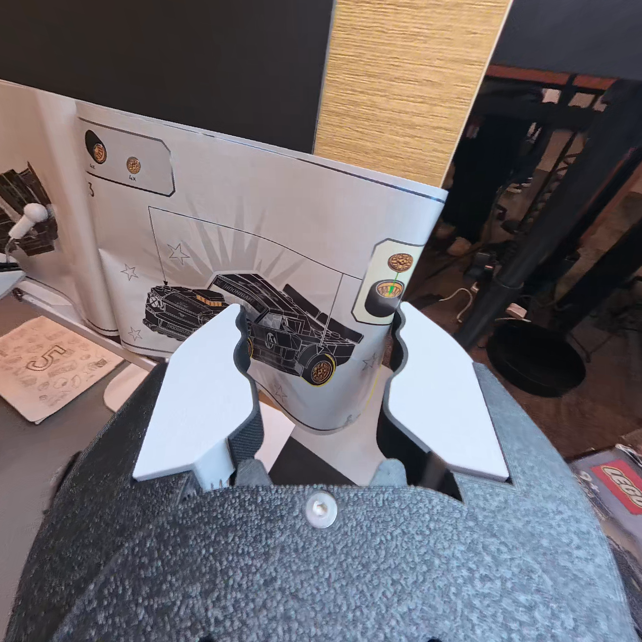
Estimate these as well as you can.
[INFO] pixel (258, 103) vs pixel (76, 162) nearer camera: pixel (258, 103)
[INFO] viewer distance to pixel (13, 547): 22.8 cm
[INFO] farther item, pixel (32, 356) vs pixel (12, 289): pixel (32, 356)
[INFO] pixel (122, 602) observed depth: 3.9 cm
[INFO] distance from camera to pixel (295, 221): 10.0 cm
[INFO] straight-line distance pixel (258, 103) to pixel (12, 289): 21.9 cm
